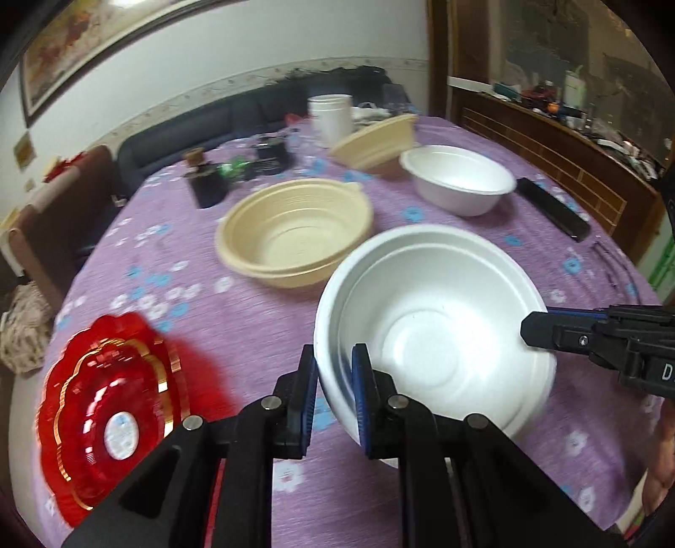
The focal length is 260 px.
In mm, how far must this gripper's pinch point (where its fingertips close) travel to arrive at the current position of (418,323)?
58

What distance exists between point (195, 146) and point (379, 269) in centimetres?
150.3

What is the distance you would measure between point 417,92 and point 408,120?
1690mm

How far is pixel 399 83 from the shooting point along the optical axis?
136.6 centimetres

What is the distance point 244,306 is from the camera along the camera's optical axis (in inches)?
8.85

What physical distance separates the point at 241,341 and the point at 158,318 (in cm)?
10.9

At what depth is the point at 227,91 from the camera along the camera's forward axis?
1.18 metres

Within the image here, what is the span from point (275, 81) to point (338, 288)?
1.71 metres

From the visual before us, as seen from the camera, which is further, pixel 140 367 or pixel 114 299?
pixel 114 299

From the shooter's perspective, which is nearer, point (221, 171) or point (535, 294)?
point (535, 294)

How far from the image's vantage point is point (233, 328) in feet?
0.69

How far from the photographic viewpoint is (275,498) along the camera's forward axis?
4.61 inches

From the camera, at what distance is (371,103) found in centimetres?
125.6

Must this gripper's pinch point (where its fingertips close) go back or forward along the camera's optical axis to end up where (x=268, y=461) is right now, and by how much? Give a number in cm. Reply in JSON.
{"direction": "back", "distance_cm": 7.5}

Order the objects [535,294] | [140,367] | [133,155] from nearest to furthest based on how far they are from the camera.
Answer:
[535,294] → [140,367] → [133,155]

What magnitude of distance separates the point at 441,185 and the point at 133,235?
1.534 feet

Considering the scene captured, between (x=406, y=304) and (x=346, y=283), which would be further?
(x=406, y=304)

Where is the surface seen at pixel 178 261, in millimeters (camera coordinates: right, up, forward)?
(-195, 28, 278)

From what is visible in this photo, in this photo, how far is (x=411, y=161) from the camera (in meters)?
0.31

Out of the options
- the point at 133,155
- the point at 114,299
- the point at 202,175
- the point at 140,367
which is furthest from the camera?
the point at 133,155

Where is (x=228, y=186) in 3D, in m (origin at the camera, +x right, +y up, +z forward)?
(-0.183, 0.166, 0.391)

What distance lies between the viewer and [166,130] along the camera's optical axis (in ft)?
3.49

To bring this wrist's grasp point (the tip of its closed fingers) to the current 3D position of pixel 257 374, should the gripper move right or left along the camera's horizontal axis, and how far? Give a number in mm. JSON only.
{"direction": "left", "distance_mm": 59}

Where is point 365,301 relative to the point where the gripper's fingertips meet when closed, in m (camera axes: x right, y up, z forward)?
(0.017, 0.025, 0.014)

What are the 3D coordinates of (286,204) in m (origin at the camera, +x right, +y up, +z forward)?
(-0.058, 0.092, 0.287)

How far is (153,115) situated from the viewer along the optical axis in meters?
1.09

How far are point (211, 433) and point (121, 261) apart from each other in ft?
1.23
